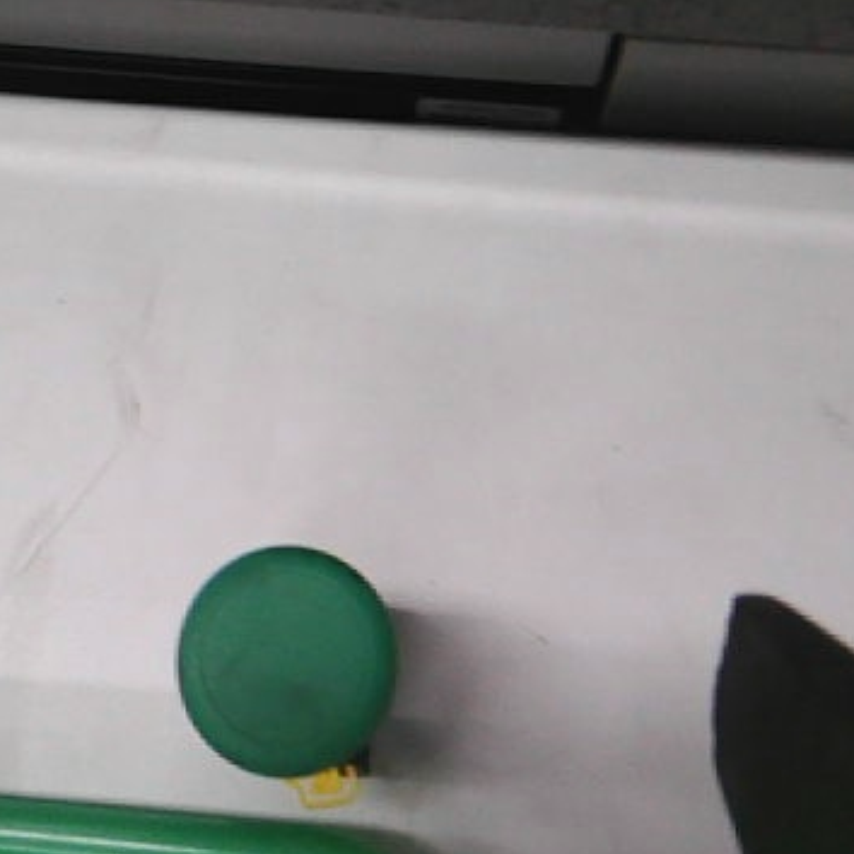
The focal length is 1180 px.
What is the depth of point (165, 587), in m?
0.28
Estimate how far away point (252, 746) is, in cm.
19.7
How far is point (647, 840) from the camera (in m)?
0.26
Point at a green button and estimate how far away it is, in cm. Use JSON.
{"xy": [285, 650], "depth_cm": 20.2}
